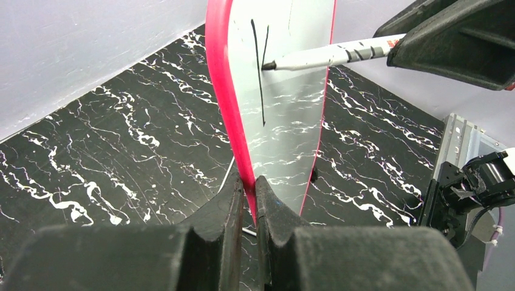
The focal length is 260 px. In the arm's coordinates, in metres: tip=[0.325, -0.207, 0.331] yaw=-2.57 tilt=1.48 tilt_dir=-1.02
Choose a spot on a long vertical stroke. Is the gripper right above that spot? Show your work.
Long vertical stroke: at (259, 73)
Going straight down, the gripper lands at: (212, 272)
Offset right in the image ≈ -0.006 m (as if seen from straight overhead; perspective puts the point's pixel right of the landing spot)
Offset up in the image ≈ 0.023 m
Image right, in the arm's axes = (cos(yaw), sin(yaw)) = (cos(-2.57), sin(-2.57)) = (-0.841, -0.541)
Image up, in the arm's axes = (-sin(yaw), cos(yaw)) = (0.541, -0.841)
Move = offset right × image right + offset up × image up = -0.006 × (-0.841, -0.541) + 0.023 × (0.541, -0.841) = (0.017, -0.016) m
Goal = tip + move = (0.325, -0.207) + (0.017, -0.016) = (0.342, -0.223) m
Length of the move = √(0.017² + (-0.016)²) = 0.023 m
Lined up (within 0.02 m)? 0.023 ≥ 0.02, so no
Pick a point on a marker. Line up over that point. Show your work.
Marker: at (328, 54)
Going straight down, the gripper lands at: (212, 272)
Offset right in the image ≈ 0.026 m
Offset up in the image ≈ 0.035 m
Image right, in the arm's axes = (cos(yaw), sin(yaw)) = (cos(-2.57), sin(-2.57)) = (-0.841, -0.541)
Image up, in the arm's axes = (-sin(yaw), cos(yaw)) = (0.541, -0.841)
Move = offset right × image right + offset up × image up = 0.026 × (-0.841, -0.541) + 0.035 × (0.541, -0.841) = (-0.003, -0.044) m
Goal = tip + move = (0.325, -0.207) + (-0.003, -0.044) = (0.322, -0.251) m
Length of the move = √((-0.003)² + (-0.044)²) = 0.044 m
Lined up to begin with (within 0.02 m)? 0.044 ≥ 0.02, so no
